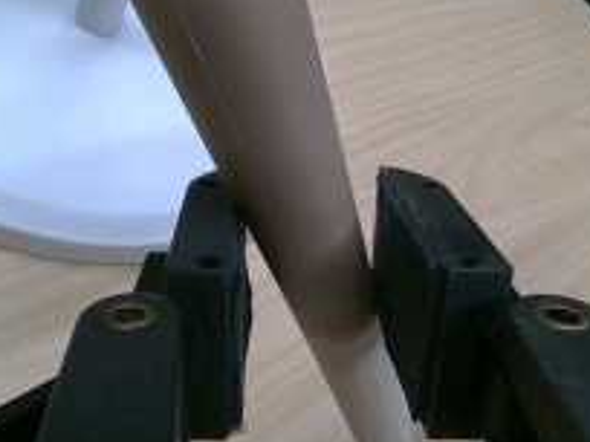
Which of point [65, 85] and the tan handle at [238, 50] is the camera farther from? point [65, 85]
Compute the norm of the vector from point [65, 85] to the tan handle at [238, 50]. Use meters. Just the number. 0.175
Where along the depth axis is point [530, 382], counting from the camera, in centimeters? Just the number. 6.8
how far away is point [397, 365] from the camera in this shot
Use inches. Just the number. 3.8
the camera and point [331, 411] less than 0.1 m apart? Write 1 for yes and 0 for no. 0
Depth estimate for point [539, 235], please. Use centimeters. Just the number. 32.5
